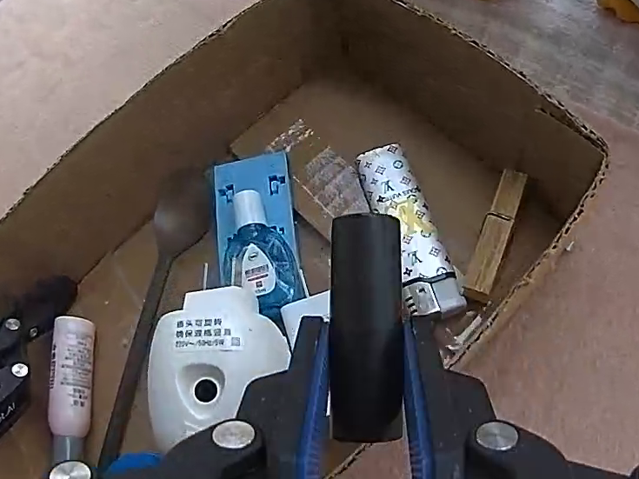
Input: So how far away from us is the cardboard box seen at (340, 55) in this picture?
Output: 288 mm
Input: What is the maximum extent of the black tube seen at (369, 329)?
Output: 53 mm
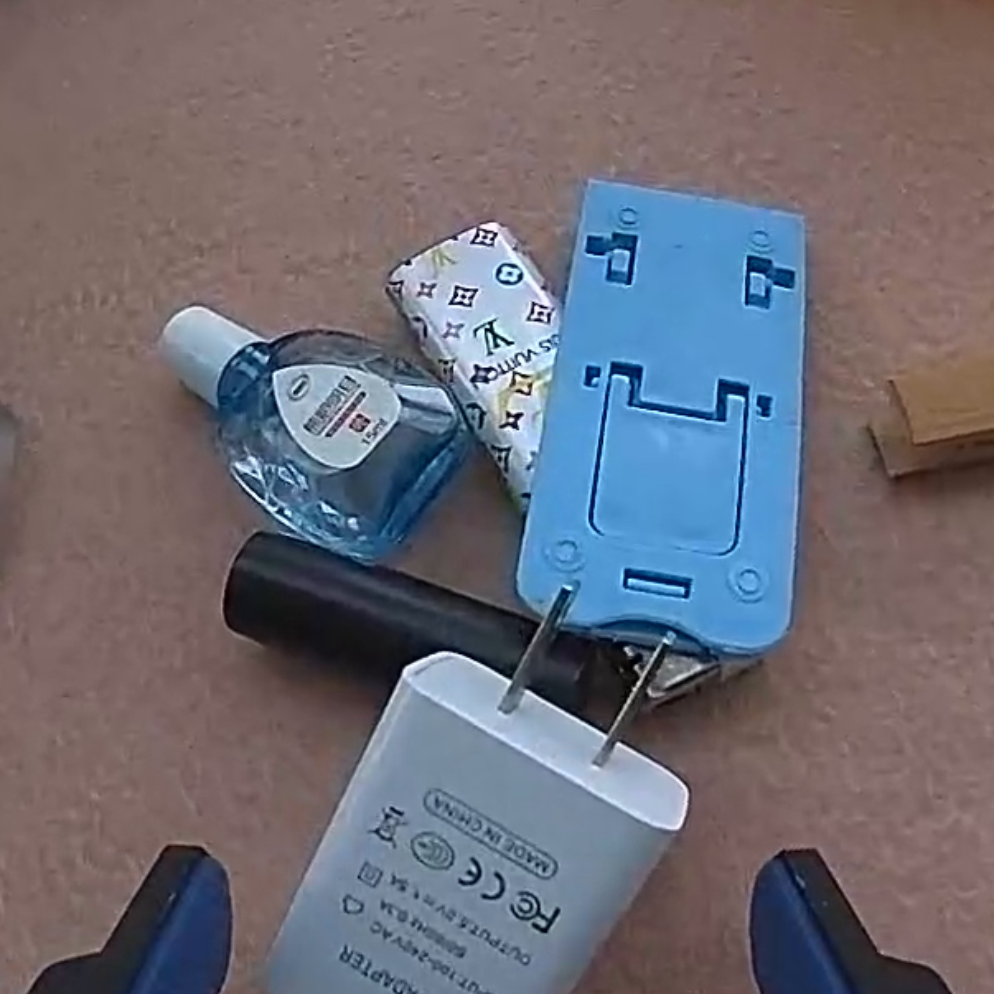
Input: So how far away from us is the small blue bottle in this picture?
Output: 143 mm
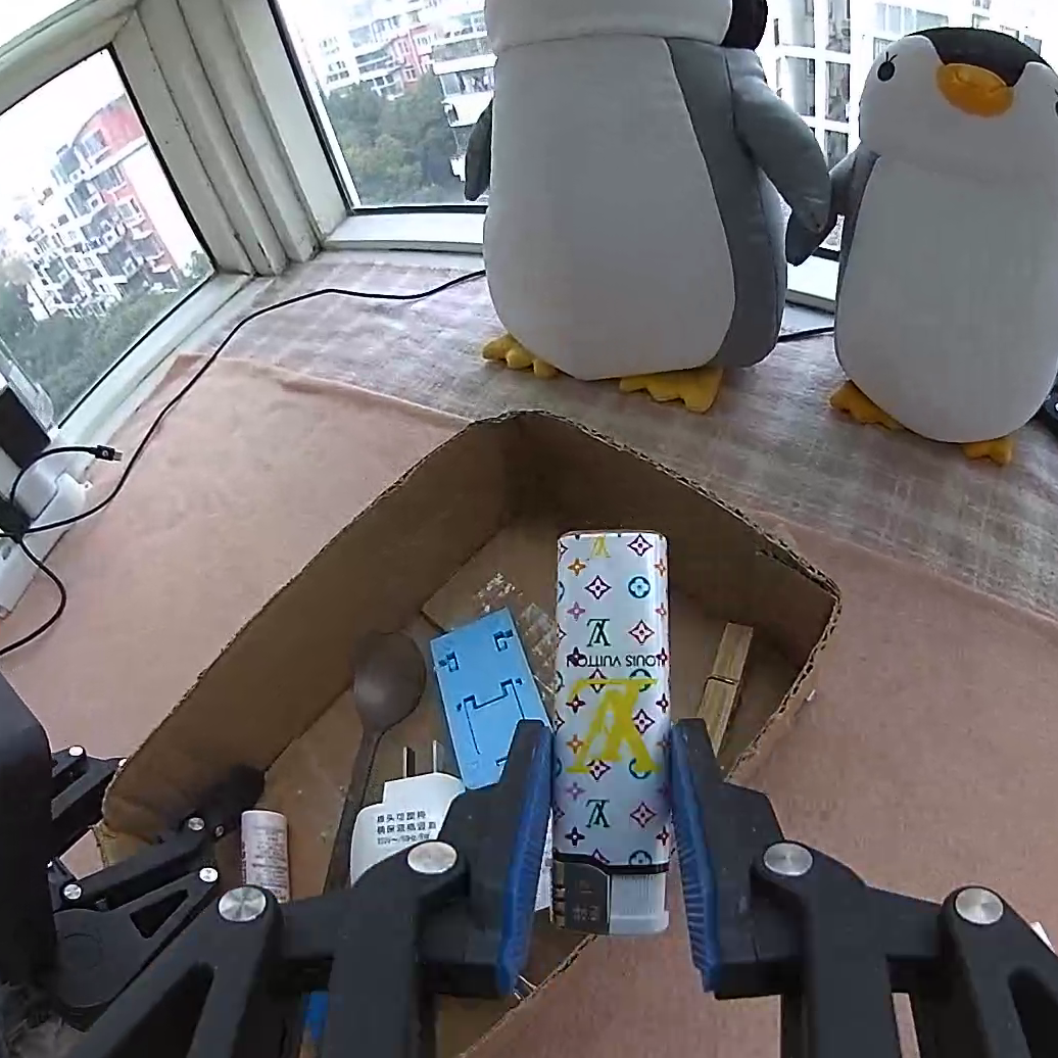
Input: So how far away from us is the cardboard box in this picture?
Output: 285 mm
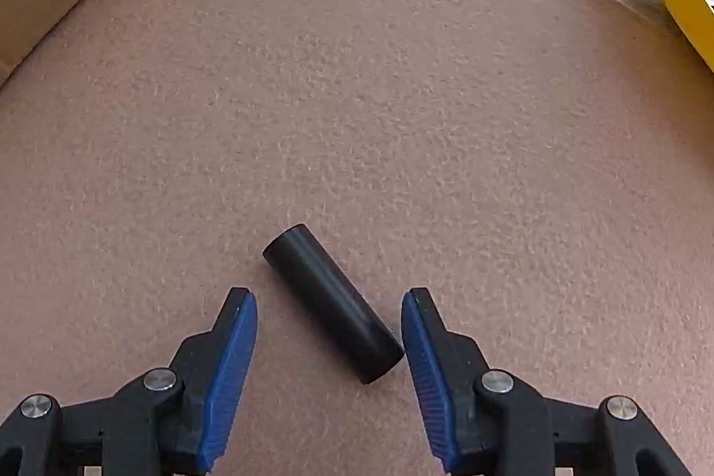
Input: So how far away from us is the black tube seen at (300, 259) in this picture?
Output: 125 mm
